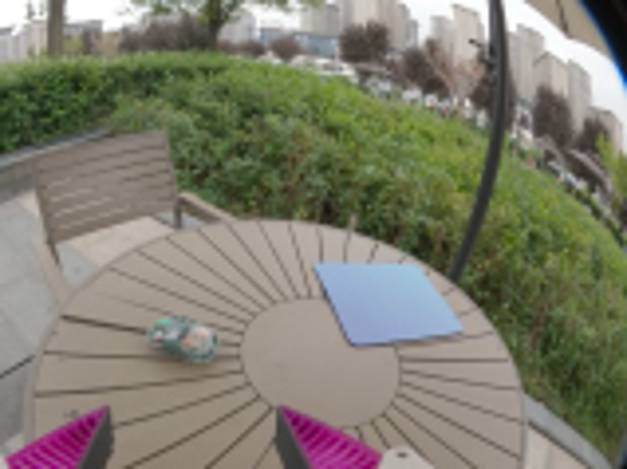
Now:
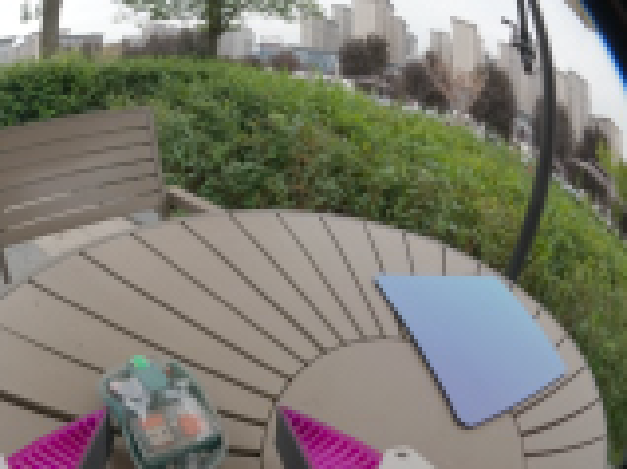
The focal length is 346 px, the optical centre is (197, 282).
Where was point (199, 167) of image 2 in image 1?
[203, 163]
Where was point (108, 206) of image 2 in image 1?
[134, 210]
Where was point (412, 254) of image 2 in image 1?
[347, 249]
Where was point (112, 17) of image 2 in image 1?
[115, 11]
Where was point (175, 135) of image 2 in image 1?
[180, 135]
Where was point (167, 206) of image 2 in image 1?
[180, 206]
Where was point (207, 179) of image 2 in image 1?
[210, 174]
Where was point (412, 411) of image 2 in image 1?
[320, 335]
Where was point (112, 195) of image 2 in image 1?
[138, 201]
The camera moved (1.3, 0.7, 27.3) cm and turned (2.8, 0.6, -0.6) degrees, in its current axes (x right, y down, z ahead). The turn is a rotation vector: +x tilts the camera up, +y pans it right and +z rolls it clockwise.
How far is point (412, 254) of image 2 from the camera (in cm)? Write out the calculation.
Same point in image 1: (347, 249)
Lens distortion: too large to triangulate
Depth ≈ 42.2 cm
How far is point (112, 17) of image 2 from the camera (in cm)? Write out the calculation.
Same point in image 1: (115, 11)
Lens distortion: too large to triangulate
Depth ≈ 423.2 cm
